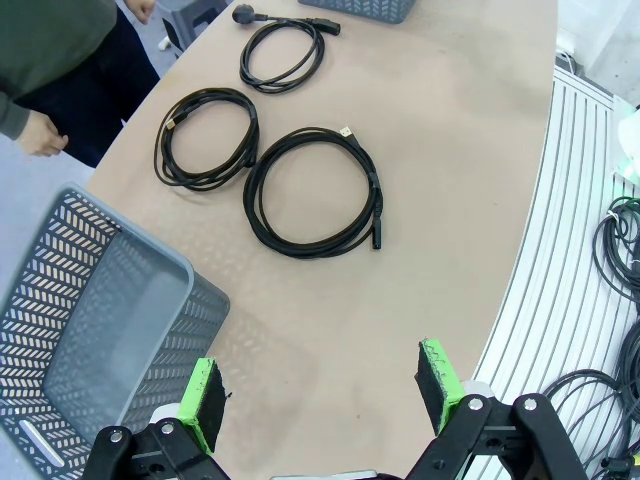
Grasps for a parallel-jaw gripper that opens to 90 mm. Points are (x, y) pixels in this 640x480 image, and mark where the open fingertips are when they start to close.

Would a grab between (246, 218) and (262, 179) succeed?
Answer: No

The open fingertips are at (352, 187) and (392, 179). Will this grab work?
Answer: Yes

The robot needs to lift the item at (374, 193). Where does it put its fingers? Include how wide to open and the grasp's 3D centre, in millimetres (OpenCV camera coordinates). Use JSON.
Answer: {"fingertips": [[238, 208], [270, 200]], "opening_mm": 41, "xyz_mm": [-79, -49, 435]}

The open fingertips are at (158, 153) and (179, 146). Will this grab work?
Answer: Yes

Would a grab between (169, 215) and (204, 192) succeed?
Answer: No

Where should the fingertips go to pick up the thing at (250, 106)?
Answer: [[150, 176], [182, 154]]

